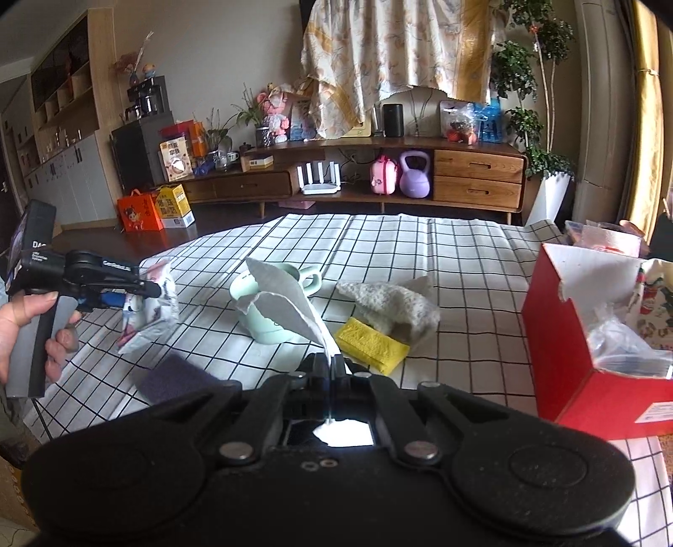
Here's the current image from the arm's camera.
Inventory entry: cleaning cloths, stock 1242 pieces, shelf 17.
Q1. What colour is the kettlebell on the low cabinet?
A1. Purple

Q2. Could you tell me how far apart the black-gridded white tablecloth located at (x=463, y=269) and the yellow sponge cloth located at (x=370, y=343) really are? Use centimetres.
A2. about 23.5 cm

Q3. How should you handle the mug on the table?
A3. Grip it gently by its handle or around its body and keep it upright.

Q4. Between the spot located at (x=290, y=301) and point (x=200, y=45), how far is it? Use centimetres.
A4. about 255.5 cm

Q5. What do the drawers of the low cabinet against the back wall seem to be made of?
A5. Wood

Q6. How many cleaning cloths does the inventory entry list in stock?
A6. 1242 pieces

